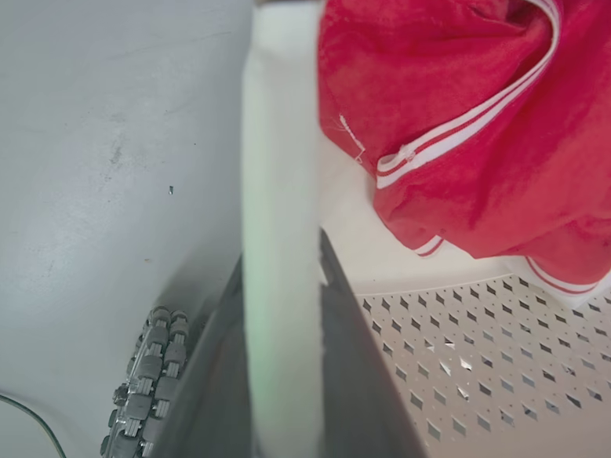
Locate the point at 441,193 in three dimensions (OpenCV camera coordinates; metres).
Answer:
(0.074, -0.020, 0.211)

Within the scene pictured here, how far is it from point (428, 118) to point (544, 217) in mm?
77

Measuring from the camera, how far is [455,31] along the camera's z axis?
7.37 inches

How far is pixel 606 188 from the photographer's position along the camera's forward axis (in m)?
0.187

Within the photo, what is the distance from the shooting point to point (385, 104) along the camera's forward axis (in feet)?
0.648

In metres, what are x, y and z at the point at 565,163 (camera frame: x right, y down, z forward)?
(0.123, -0.031, 0.181)

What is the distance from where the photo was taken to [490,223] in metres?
0.199

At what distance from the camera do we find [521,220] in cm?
19.6

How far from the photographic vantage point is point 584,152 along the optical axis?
178mm

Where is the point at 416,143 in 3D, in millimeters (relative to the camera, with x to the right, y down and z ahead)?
(58, -44, 200)

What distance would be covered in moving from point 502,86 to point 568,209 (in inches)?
2.76

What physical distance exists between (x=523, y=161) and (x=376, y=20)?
0.101 metres

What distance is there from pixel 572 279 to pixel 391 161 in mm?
121

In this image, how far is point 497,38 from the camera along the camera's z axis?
179 mm

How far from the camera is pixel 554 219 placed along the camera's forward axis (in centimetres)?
19.5

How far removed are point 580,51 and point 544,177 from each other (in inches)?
2.40

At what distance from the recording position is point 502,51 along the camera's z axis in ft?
0.588

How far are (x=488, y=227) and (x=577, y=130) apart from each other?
0.197 feet
